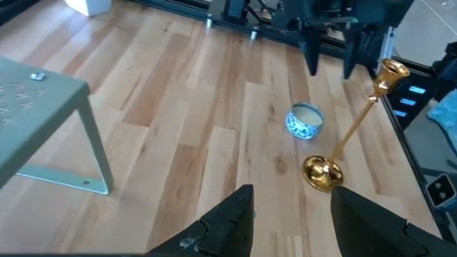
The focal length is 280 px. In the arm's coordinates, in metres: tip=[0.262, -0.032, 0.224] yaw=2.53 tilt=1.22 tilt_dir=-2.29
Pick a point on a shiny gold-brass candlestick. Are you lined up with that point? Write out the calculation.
Shiny gold-brass candlestick: at (323, 174)
Where the gripper would land if lowered vertically: below the picture
Offset right in the picture ≈ 0.129 m
Offset up in the picture ≈ 0.230 m
Picture right, in the arm's axes = (cos(yaw), sin(yaw)) = (cos(2.53), sin(2.53)) = (-0.819, 0.574)
Picture up, in the arm's axes = (-sin(yaw), cos(yaw)) = (-0.574, -0.819)
Move = offset right × picture right + offset up × picture up = 0.129 × (-0.819, 0.574) + 0.230 × (-0.574, -0.819) = (-0.238, -0.114) m
Goal = tip + move = (0.262, -0.032) + (-0.238, -0.114) = (0.024, -0.146) m
Distance to move = √((-0.238)² + (-0.114)²) = 0.264 m
Lined up (within 0.02 m)? 0.264 ≥ 0.02, so no
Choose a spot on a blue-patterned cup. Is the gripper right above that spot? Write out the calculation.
Blue-patterned cup: at (304, 117)
Where the gripper would land if lowered vertically: below the picture
Offset right in the picture ≈ 0.098 m
Offset up in the picture ≈ 0.332 m
Picture right, in the arm's axes = (cos(yaw), sin(yaw)) = (cos(2.53), sin(2.53)) = (-0.819, 0.574)
Picture up, in the arm's axes = (-sin(yaw), cos(yaw)) = (-0.574, -0.819)
Move = offset right × picture right + offset up × picture up = 0.098 × (-0.819, 0.574) + 0.332 × (-0.574, -0.819) = (-0.271, -0.216) m
Goal = tip + move = (0.262, -0.032) + (-0.271, -0.216) = (-0.009, -0.248) m
Distance to move = √((-0.271)² + (-0.216)²) = 0.347 m
Lined up (within 0.02 m)? 0.347 ≥ 0.02, so no
